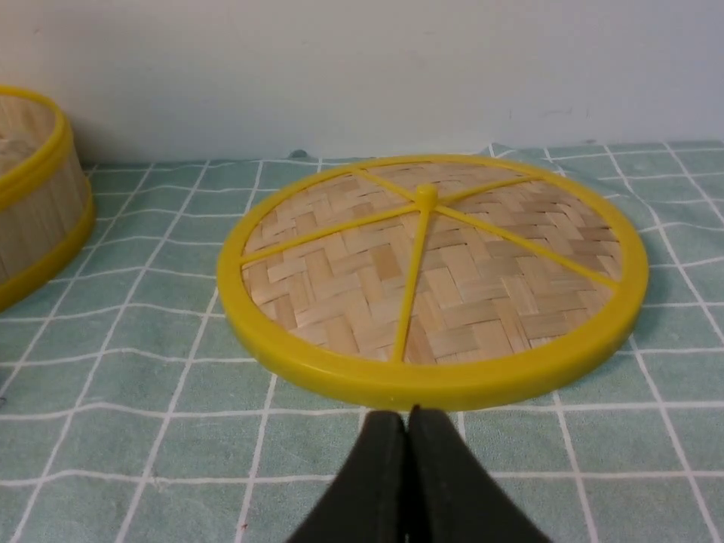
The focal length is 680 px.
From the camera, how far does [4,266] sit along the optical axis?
39.9 centimetres

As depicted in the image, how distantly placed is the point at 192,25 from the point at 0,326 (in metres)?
0.24

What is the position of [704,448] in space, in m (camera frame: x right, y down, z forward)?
(0.134, 0.069, 0.263)

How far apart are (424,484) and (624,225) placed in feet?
1.06

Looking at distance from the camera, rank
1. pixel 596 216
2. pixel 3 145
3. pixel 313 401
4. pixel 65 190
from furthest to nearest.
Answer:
pixel 3 145, pixel 65 190, pixel 596 216, pixel 313 401

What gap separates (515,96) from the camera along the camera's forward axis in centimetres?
51.0

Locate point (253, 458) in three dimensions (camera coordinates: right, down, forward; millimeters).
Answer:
(-45, 78, 286)

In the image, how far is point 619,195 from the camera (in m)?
0.44

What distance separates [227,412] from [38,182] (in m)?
0.20

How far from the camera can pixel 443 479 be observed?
0.290 ft

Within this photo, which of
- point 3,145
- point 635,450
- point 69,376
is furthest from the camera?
point 3,145

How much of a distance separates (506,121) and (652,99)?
0.11 m

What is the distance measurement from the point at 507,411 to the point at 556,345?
0.04m

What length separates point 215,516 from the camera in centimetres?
26.4

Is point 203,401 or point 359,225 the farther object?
point 359,225

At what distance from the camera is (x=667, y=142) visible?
1.669 feet

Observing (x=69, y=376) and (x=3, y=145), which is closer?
(x=69, y=376)

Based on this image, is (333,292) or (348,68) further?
(348,68)

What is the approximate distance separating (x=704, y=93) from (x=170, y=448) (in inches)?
17.35

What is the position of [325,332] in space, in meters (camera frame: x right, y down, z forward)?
(-0.017, 0.029, 0.322)

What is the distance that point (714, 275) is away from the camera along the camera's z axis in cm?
35.3

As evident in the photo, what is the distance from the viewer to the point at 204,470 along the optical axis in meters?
0.28

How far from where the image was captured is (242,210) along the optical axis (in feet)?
1.56
